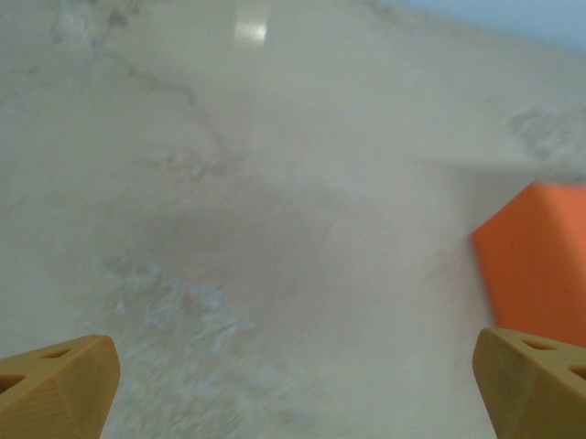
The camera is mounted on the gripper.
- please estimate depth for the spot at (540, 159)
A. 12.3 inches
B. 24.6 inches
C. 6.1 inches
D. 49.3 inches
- A. 12.3 inches
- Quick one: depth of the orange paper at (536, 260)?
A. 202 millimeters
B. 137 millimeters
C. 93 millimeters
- A. 202 millimeters
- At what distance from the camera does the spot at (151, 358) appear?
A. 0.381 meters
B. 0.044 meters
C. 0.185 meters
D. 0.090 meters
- C. 0.185 meters
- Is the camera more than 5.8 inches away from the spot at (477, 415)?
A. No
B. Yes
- B. Yes
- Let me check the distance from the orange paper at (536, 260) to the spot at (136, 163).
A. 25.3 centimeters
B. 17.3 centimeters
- A. 25.3 centimeters
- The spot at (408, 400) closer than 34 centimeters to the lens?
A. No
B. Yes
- B. Yes
